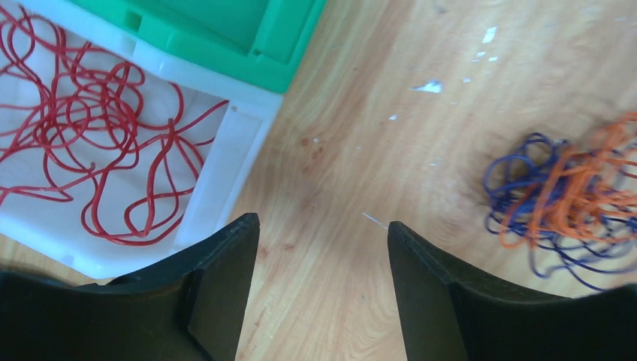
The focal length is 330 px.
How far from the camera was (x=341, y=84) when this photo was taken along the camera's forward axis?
0.201m

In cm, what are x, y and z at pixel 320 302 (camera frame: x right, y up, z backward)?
(-0.3, -9.1, -24.9)

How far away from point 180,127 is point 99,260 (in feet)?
0.302

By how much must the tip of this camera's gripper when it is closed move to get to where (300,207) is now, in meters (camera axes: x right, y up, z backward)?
(-0.016, 0.002, -0.078)

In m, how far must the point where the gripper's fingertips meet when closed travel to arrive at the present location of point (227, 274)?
0.055

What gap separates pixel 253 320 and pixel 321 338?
0.057m

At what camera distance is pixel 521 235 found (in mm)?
204

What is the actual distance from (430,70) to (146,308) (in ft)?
0.619

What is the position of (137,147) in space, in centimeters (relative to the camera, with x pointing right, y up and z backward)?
(-12.1, 2.3, -20.8)

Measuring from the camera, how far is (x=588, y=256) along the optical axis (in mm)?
218

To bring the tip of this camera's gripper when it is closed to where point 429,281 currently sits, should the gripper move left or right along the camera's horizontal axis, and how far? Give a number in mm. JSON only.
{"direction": "right", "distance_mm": 30}

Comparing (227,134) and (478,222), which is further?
(478,222)

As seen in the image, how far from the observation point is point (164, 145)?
21.1 centimetres

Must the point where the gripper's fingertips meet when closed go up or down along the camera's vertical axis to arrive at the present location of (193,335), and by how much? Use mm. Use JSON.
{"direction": "down", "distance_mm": 19}

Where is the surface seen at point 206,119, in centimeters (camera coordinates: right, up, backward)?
(-7.6, 4.1, -20.9)

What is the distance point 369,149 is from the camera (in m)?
0.211

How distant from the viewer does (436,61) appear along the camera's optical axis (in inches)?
7.53

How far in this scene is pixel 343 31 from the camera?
0.628ft

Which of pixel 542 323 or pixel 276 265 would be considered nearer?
pixel 542 323

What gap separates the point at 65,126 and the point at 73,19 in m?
0.104

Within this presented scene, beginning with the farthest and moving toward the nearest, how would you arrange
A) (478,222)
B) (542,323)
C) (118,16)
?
(478,222) → (118,16) → (542,323)

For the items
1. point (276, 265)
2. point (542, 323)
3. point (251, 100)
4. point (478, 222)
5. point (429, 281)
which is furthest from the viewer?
point (276, 265)

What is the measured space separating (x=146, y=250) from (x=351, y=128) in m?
0.141

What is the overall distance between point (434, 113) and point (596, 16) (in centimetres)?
9.8

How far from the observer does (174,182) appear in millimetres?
212

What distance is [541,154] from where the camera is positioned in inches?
7.89

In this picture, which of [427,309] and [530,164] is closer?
[427,309]
